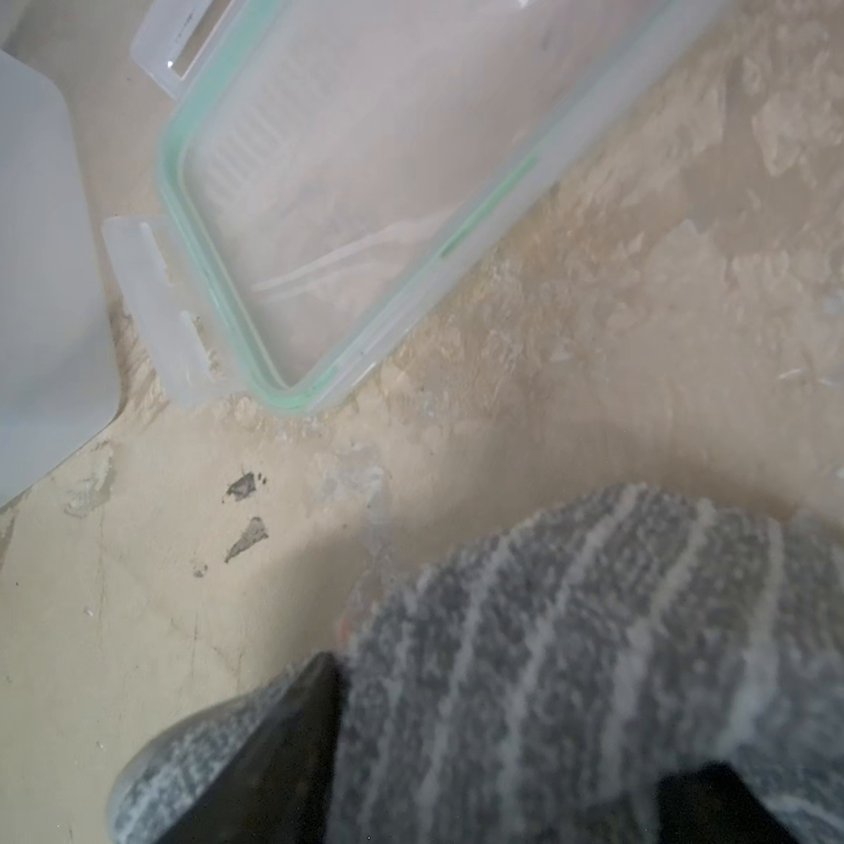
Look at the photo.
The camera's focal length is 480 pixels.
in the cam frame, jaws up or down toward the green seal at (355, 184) up
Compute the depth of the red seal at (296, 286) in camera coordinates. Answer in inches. I don't see the red seal anywhere in the frame.
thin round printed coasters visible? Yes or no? no
